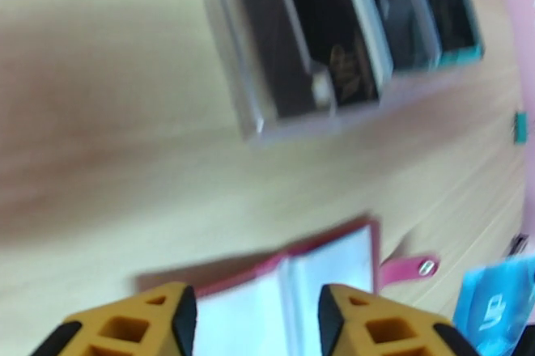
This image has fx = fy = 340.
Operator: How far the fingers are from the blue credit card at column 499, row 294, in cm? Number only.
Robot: 11
